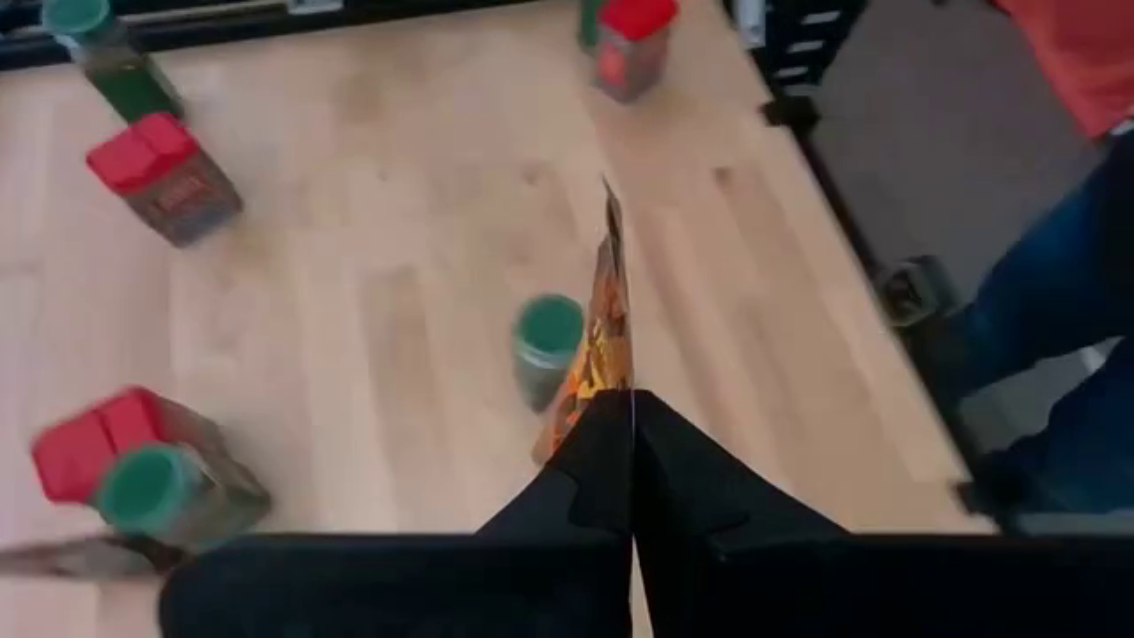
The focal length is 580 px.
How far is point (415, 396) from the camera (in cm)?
42.9
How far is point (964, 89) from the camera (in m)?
1.734
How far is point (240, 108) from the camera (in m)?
0.523
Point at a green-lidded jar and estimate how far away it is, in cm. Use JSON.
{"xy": [128, 78], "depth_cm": 45.2}
